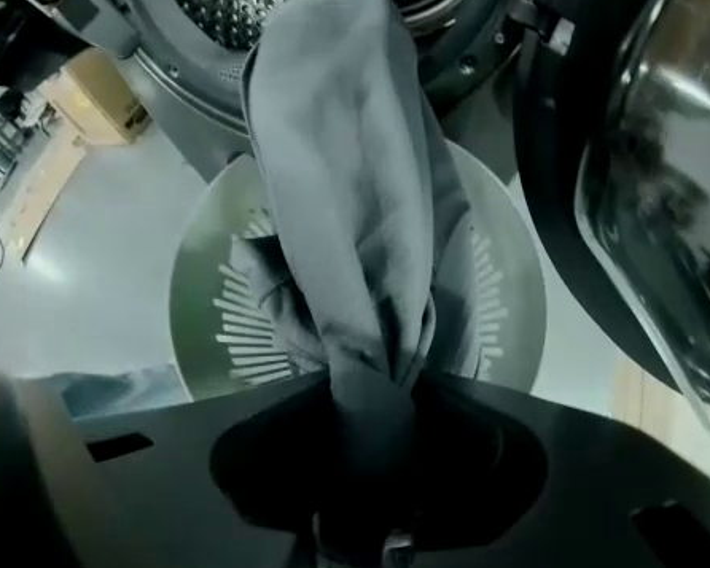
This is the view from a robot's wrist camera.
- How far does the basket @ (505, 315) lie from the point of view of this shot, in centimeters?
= 21.2
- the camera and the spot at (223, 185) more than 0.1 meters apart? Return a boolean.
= True
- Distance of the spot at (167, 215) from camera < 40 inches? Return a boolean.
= True
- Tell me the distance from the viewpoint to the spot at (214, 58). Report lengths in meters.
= 0.232
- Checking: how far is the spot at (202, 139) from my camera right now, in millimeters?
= 332
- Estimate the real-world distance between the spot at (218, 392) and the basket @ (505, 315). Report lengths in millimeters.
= 280
